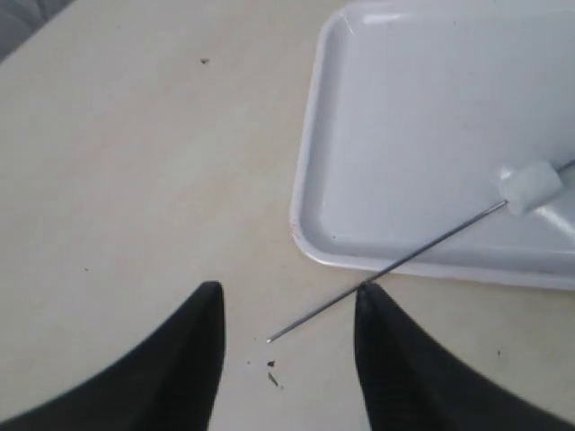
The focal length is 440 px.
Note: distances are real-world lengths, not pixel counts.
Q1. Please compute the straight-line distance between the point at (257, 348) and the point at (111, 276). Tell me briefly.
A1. About 4.6 inches, straight-line.

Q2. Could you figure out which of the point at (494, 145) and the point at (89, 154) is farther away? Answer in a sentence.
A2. The point at (89, 154) lies farther out.

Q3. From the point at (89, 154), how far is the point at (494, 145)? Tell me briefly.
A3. Around 11.3 inches.

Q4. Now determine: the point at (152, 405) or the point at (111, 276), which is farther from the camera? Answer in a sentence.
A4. It would be the point at (111, 276).

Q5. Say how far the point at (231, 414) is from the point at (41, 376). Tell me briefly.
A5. Just about 5.3 inches.

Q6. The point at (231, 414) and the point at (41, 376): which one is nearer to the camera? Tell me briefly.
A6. The point at (231, 414), it seems.

